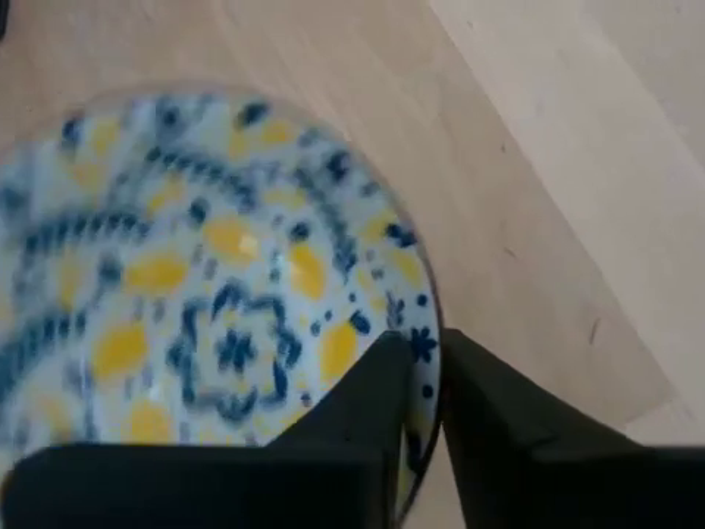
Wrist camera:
* **distance to the spot at pixel (156, 50) minus distance to the spot at pixel (297, 228) (inches):** 2.7
* **range to the spot at pixel (426, 37) (inches):** 6.6
* **the spot at pixel (175, 416) observed depth (inches):** 4.7
* **camera-to-spot at pixel (614, 398) distance (inches):** 5.4
* **the spot at pixel (599, 384) camera range (inches):** 5.5
* **distance from camera to the spot at pixel (613, 90) (inches):** 6.1
